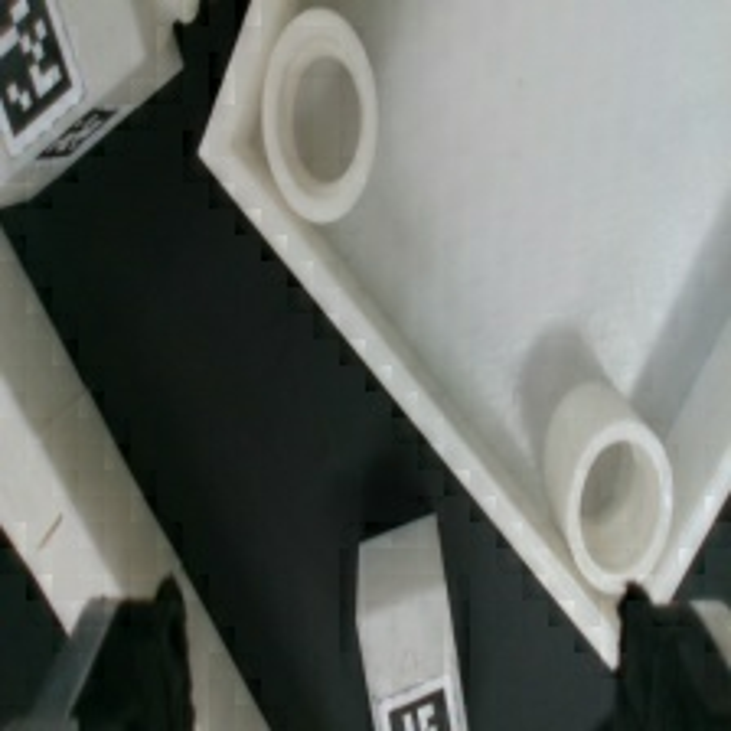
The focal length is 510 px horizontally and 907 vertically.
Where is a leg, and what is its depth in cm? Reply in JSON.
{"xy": [409, 631], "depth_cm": 16.9}
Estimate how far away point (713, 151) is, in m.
0.17
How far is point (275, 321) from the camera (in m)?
0.18
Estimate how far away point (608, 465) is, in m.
0.19
